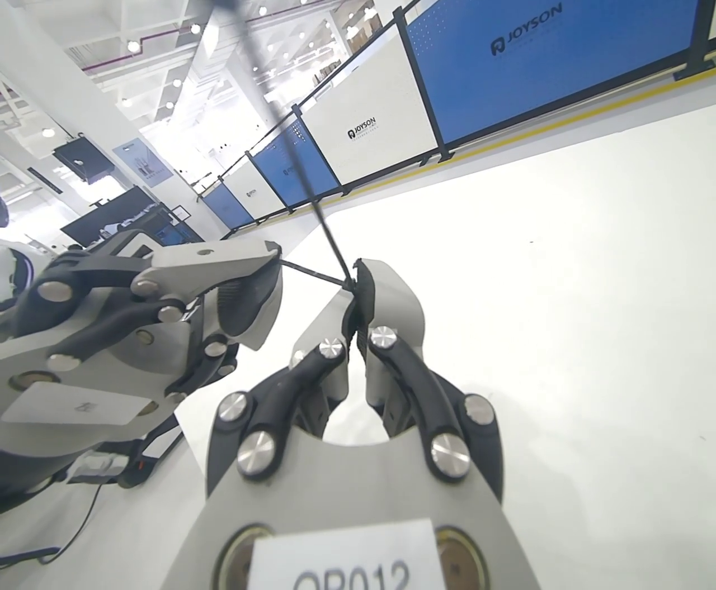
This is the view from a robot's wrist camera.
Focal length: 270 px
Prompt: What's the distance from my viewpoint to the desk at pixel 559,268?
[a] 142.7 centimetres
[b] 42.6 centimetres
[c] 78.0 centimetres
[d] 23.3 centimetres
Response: [d]

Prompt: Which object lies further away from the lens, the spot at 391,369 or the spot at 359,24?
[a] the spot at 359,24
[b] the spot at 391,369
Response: [a]

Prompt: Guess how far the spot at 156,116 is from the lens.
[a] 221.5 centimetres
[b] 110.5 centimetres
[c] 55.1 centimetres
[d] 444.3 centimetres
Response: [d]

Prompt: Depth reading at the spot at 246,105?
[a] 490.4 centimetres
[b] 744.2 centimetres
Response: [a]

